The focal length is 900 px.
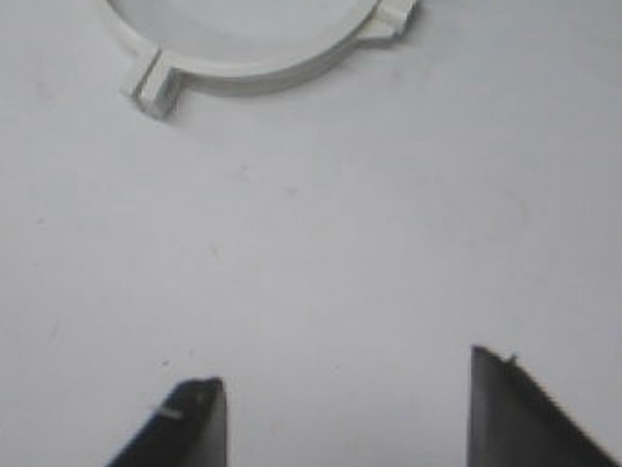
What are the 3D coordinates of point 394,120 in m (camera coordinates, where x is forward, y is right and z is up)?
(0.335, 0.031, 0.042)

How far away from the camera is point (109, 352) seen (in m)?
0.321

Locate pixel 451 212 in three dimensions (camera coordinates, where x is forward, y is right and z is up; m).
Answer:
(0.328, 0.051, 0.008)

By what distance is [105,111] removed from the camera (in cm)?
33.7

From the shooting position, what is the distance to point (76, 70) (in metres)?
0.340

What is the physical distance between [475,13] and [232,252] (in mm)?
129

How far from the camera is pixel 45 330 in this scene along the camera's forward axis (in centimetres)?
32.3

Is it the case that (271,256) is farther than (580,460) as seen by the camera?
Yes

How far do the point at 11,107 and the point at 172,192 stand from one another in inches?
2.68

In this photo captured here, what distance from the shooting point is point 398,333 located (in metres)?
0.321

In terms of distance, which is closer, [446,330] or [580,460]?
[580,460]

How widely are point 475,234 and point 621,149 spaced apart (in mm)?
63

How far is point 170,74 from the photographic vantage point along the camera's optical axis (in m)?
0.320

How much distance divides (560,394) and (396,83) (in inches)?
4.98

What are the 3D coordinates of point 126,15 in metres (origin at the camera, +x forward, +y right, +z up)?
(0.341, -0.070, 0.082)

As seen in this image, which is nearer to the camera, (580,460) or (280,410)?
(580,460)

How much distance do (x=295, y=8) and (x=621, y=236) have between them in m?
0.148

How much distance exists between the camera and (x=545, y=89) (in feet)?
1.101

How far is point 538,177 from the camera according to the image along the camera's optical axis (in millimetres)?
330

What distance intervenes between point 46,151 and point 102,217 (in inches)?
1.29

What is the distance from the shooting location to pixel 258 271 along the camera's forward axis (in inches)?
12.83
